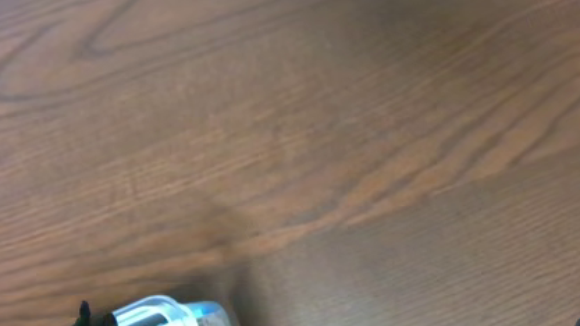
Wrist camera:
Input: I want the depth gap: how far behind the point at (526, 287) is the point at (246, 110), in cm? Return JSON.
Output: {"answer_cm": 8.7}
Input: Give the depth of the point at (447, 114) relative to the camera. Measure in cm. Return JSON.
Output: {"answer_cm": 36.2}
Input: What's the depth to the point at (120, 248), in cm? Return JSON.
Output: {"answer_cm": 41.4}
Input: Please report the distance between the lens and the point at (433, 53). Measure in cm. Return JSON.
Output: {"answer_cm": 37.6}
